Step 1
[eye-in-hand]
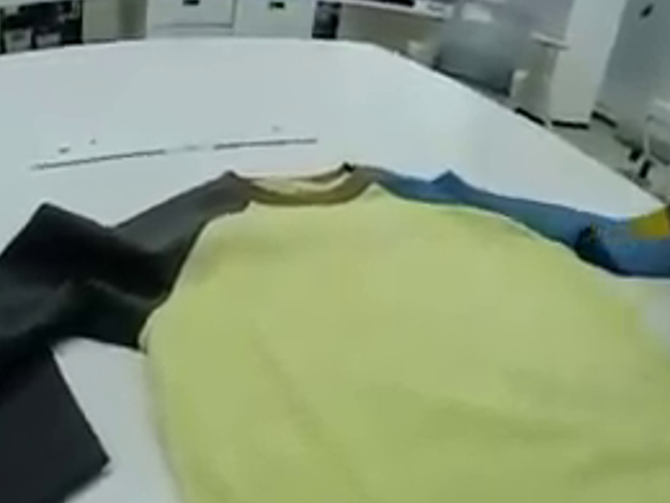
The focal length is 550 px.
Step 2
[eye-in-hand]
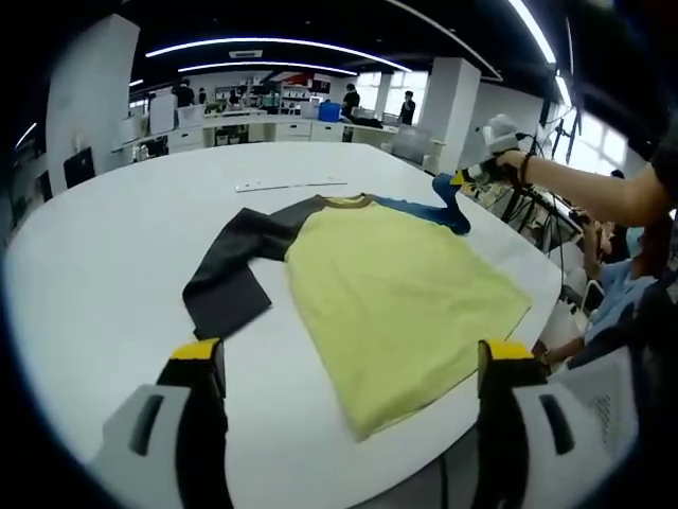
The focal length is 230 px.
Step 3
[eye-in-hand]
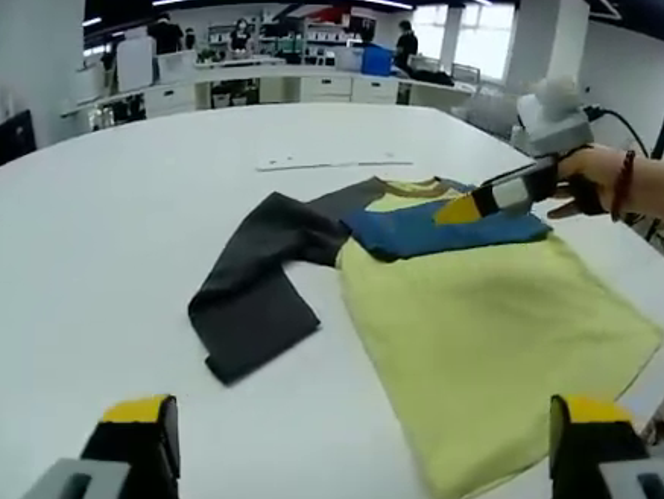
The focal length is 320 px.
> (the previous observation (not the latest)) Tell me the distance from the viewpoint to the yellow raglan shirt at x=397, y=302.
Approx. 27.2cm.
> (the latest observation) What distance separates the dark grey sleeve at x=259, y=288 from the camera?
Approx. 28.9cm.
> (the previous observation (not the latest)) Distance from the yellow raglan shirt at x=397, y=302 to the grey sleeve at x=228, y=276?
Approx. 21.8cm.
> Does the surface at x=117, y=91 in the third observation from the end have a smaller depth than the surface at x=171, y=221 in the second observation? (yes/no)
No.
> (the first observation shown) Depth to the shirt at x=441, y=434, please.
Approx. 25.2cm.
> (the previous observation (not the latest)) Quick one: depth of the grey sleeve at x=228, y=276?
Approx. 25.4cm.
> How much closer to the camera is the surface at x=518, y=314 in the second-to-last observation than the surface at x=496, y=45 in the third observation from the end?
239.1cm.
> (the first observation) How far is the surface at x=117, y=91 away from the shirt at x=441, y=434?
Approx. 61.3cm.
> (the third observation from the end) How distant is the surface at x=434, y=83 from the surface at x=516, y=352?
Approx. 73.6cm.
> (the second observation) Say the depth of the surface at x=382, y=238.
Approx. 38.5cm.
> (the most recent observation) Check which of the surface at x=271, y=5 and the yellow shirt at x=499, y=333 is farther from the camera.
The surface at x=271, y=5.
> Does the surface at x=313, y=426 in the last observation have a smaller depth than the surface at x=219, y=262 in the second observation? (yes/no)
Yes.
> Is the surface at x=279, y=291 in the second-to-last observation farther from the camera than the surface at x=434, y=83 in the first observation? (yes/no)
No.
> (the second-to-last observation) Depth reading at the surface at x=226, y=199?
Approx. 42.4cm.
